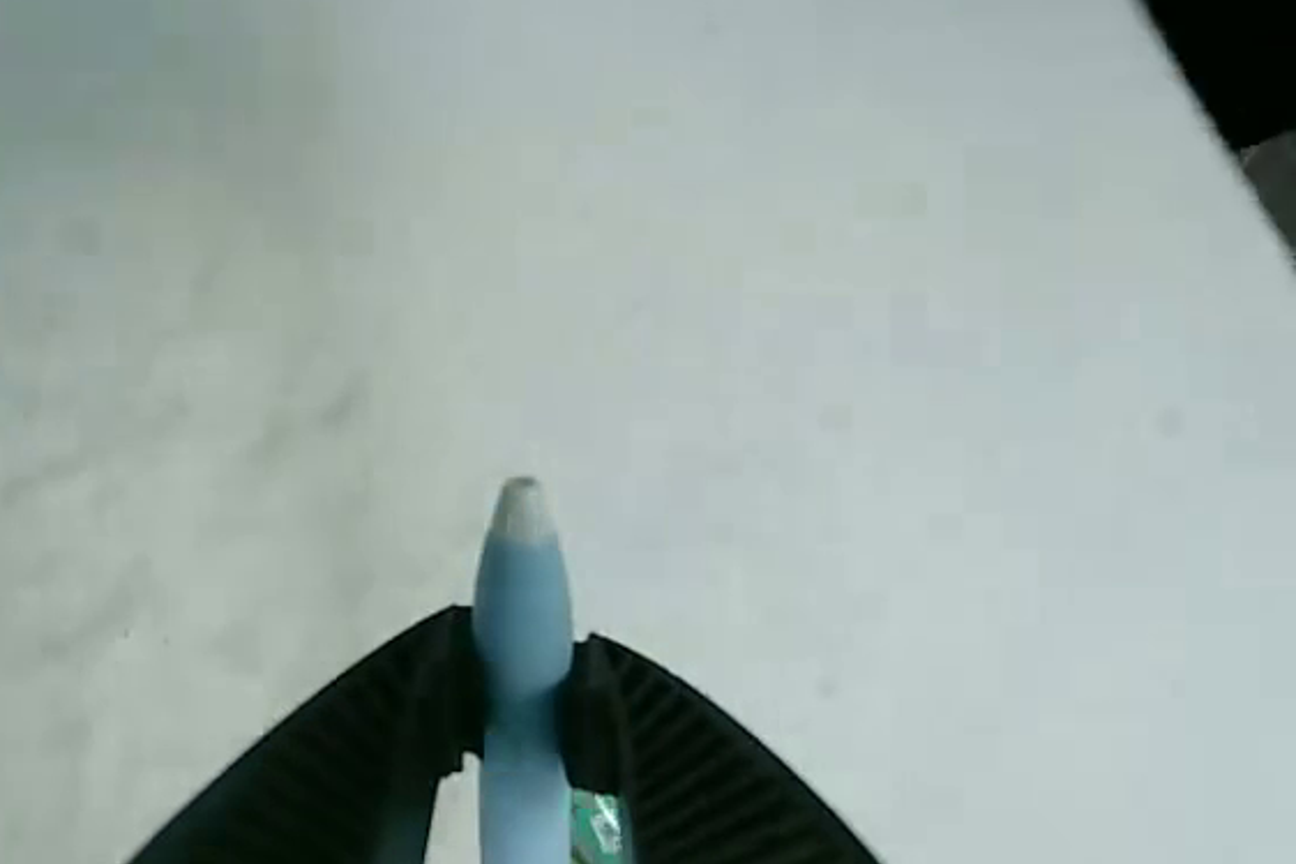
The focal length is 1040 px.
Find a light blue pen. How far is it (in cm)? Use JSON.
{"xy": [517, 586], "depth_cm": 12.7}
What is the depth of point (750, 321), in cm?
25.4
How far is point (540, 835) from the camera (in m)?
0.140
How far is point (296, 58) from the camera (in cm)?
22.0
